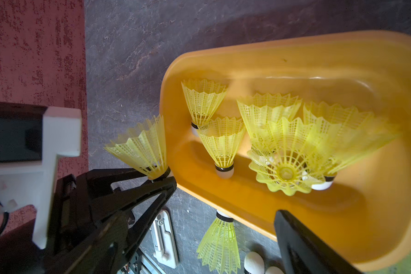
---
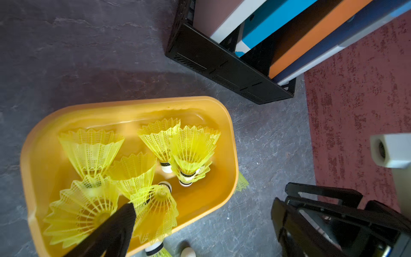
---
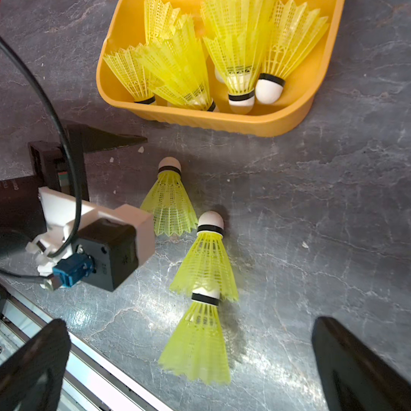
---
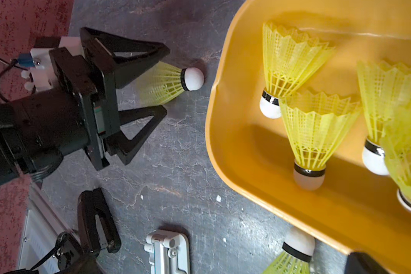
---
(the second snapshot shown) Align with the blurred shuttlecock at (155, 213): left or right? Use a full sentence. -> With the gripper as reference, the blurred shuttlecock at (155, 213) sits to the left.
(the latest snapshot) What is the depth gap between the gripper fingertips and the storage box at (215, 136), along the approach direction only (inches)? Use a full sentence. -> Along the tool axis, the storage box at (215, 136) sits beyond the tool tip by 6 inches.
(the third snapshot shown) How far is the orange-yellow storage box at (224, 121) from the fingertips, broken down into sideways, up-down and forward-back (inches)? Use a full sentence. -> The end effector reaches the orange-yellow storage box at (224, 121) with its fingertips after moving 1 inch to the right, 1 inch up and 6 inches forward.
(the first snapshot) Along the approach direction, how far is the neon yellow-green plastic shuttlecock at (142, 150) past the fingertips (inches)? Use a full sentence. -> The neon yellow-green plastic shuttlecock at (142, 150) lies ahead of the gripper tips, along the gripper axis, by 3 inches.
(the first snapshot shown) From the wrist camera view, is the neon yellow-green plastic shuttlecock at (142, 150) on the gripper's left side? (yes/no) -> Yes
